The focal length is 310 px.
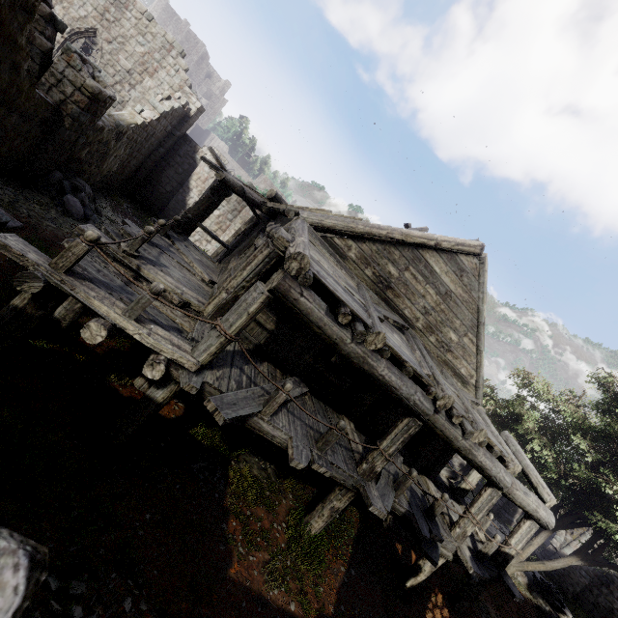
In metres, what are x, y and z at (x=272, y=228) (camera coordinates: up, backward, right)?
(2.17, -8.32, -0.98)

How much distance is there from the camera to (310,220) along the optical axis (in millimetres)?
7426

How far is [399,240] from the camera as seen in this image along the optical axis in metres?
8.00

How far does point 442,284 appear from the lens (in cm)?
872

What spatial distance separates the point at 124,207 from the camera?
17906mm

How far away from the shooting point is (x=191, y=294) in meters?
7.14

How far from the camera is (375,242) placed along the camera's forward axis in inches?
316

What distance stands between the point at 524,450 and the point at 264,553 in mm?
15158

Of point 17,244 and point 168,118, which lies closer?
point 17,244

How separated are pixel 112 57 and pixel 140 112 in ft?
18.3

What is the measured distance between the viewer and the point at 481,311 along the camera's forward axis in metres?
9.16

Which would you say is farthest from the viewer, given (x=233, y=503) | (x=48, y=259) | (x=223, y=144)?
(x=223, y=144)

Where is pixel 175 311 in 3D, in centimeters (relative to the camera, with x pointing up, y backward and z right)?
(-5, -655, -284)

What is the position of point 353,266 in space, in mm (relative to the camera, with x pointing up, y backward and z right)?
(1110, -8164, 1186)

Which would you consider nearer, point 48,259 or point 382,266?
point 48,259

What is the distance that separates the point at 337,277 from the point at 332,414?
3.93m

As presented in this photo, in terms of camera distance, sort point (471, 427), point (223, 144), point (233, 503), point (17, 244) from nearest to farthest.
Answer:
1. point (17, 244)
2. point (233, 503)
3. point (471, 427)
4. point (223, 144)

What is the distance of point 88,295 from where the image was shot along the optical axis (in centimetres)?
447

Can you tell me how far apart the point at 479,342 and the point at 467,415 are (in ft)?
8.79

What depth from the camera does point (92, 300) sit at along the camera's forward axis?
177 inches

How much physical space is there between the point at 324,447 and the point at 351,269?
4.36 meters

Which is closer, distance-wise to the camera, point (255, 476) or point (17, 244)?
point (17, 244)

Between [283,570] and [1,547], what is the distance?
7.17m
